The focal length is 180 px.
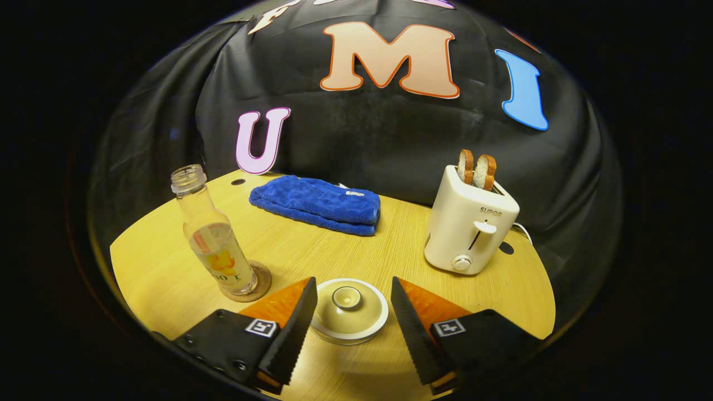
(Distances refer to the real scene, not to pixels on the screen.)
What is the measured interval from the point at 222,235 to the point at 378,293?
19.5cm

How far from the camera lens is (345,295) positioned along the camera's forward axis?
0.161 metres

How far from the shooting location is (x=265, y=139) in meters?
0.545

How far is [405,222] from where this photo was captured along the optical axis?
426 mm

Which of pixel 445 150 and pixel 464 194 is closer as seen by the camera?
pixel 464 194

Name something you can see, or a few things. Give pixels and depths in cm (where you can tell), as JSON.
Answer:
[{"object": "teacup lid", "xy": [349, 311], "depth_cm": 15.0}, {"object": "counter", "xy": [390, 234], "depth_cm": 38.0}, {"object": "water bottle", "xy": [214, 239]}]

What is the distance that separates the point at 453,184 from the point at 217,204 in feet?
1.994

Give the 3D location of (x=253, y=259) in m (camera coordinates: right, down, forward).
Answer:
(-0.193, 0.115, 0.277)

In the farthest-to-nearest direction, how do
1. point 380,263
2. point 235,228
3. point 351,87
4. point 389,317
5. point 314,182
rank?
1. point 314,182
2. point 351,87
3. point 235,228
4. point 380,263
5. point 389,317

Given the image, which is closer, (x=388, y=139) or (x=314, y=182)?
(x=388, y=139)

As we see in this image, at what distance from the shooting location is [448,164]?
427 millimetres

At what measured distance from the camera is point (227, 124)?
0.547m

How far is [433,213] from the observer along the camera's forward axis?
374mm

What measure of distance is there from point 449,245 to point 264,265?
31.6cm

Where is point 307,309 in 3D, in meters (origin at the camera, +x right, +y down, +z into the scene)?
(-0.036, 0.085, 0.104)

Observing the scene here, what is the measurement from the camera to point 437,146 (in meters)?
0.417

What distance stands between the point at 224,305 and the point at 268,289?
0.088m

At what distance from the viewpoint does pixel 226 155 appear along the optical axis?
24.14 inches
